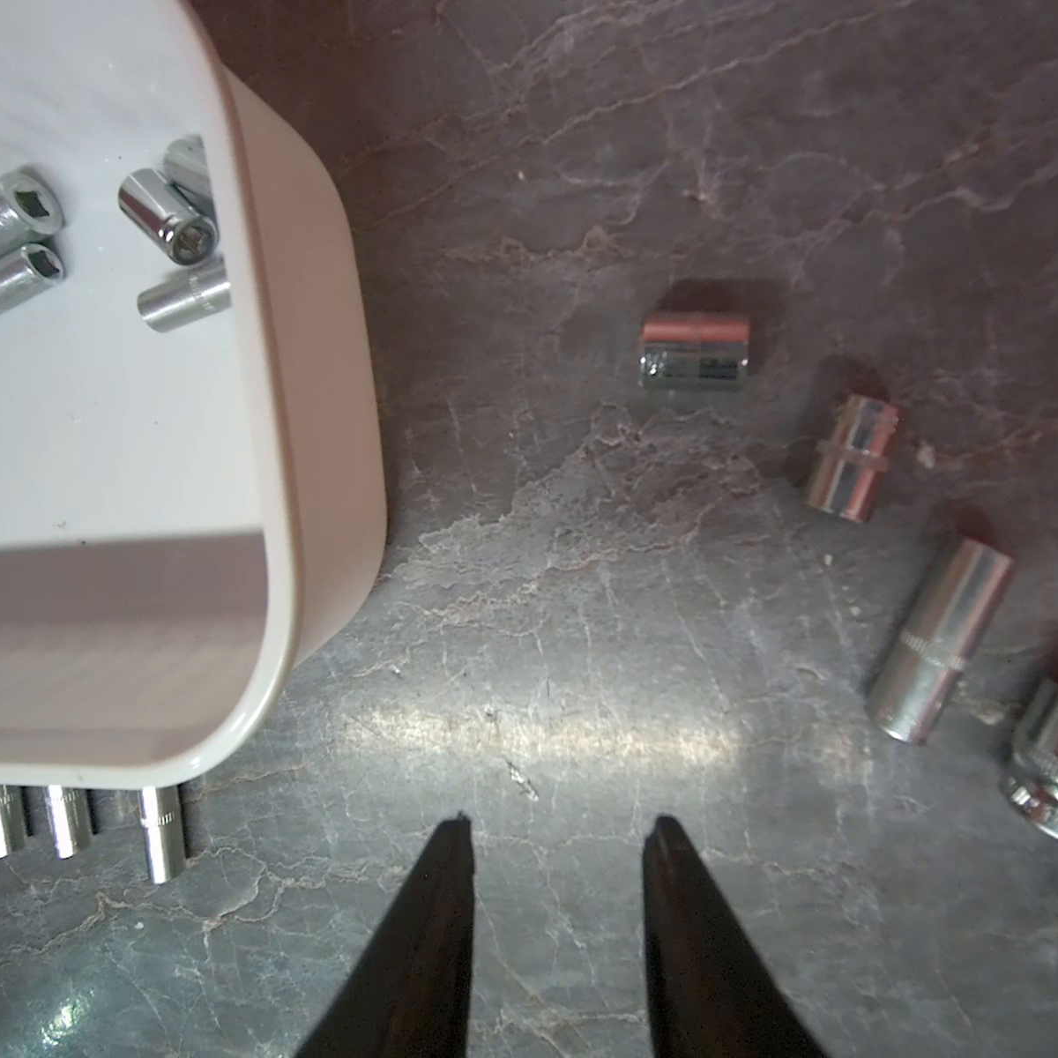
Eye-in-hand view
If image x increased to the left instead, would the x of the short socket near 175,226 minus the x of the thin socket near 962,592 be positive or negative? positive
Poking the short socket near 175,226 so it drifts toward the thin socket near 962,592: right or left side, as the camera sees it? left
